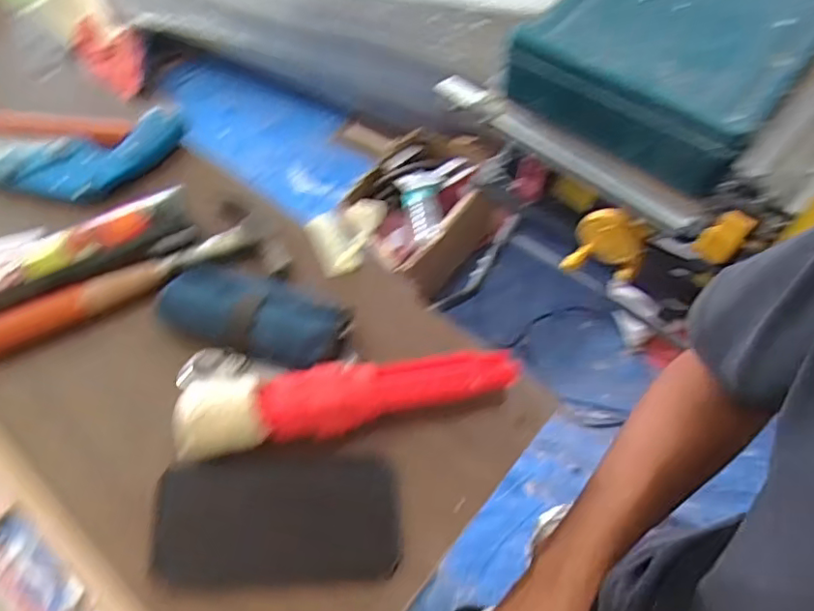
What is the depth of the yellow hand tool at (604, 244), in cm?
99.0
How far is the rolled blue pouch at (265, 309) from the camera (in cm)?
46.8
